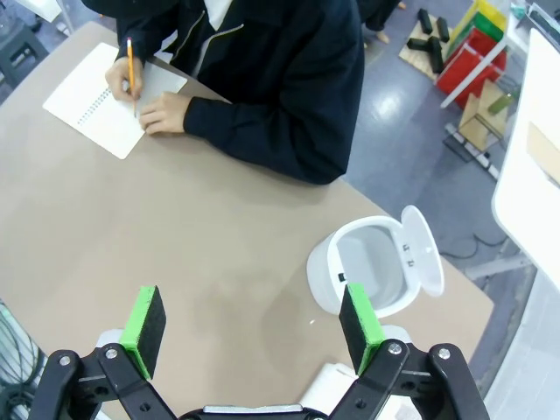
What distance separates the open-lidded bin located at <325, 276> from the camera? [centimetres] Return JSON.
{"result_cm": 41.2}
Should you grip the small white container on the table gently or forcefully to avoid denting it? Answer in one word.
Gently
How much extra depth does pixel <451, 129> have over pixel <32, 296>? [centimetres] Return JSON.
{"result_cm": 127.9}
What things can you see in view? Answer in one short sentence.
I can see a person writing in a spiral notebook with a pencil, a white bin with its lid open, a table, and my green-tipped gripper.
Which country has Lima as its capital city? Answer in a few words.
Lima is Peru's capital
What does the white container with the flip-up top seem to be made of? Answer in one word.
Plastic
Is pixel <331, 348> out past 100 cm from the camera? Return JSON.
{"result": false}
